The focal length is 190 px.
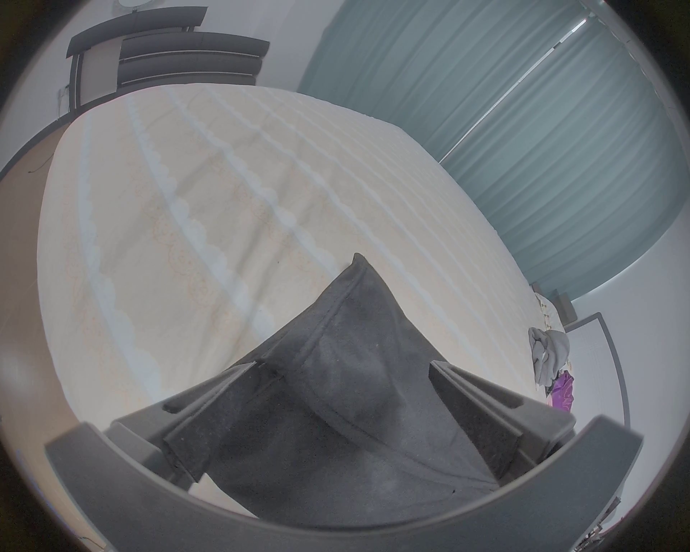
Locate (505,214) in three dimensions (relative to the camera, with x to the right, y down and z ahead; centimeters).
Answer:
(124.8, -48.1, 111.7)

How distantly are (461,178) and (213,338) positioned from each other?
5.446ft

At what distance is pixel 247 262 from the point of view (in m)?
0.127

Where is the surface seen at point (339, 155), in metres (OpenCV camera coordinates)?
(-0.007, -0.206, 0.283)

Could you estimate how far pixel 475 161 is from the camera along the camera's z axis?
105.6 cm

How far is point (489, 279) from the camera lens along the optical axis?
388 mm

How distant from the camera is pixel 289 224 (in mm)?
163

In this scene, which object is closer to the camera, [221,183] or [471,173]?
[221,183]

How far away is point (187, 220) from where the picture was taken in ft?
0.373

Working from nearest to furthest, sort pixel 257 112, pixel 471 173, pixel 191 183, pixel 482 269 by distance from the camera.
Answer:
pixel 191 183
pixel 257 112
pixel 482 269
pixel 471 173

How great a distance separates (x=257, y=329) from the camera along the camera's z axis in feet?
0.364

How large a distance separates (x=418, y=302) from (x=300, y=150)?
25.7 cm

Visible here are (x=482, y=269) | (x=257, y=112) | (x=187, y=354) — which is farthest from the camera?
(x=482, y=269)

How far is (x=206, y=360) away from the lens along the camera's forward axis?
0.087 m

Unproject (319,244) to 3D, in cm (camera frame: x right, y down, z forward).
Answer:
(-2.3, -2.9, 17.1)

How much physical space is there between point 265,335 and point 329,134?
37.5cm

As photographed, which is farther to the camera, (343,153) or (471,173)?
(471,173)

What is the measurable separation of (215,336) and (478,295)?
15.43 inches

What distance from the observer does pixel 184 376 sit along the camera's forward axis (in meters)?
0.077

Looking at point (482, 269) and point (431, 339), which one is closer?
point (431, 339)

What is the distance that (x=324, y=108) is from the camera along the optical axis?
1.360ft

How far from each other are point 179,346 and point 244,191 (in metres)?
0.139

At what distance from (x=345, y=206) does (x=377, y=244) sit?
60mm
